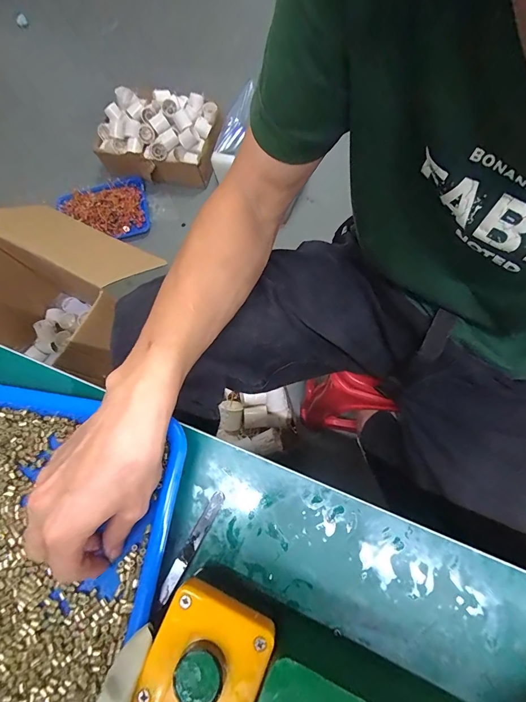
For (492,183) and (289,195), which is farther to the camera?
(289,195)

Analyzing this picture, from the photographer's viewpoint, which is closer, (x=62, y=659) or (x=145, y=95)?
(x=62, y=659)

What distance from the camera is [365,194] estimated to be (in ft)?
1.024

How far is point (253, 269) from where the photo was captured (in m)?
0.314

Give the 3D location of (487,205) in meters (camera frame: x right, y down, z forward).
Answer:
(0.163, -0.105, 0.249)

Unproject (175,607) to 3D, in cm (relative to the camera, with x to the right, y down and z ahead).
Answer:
(-5.6, 16.2, 21.7)

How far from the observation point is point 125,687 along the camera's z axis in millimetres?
197

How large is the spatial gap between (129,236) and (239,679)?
1260 millimetres

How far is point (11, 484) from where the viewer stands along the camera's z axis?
0.949 ft

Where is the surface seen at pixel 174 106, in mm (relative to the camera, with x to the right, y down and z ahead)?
(-288, -796, 1120)

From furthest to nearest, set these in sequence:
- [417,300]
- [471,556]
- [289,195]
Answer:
1. [417,300]
2. [289,195]
3. [471,556]

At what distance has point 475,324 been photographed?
0.384 m

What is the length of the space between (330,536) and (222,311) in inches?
7.78

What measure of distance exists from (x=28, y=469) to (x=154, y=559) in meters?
0.140

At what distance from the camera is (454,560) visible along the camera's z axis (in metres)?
0.255

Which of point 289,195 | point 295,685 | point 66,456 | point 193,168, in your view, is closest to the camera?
point 295,685

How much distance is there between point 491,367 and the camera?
1.359 ft

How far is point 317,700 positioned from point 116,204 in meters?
1.370

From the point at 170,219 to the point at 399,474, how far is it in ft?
3.533

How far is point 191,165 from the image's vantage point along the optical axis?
1.147 meters

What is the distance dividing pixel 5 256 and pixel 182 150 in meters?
0.628

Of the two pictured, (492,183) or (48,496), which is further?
(492,183)

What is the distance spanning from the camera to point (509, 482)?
446 millimetres
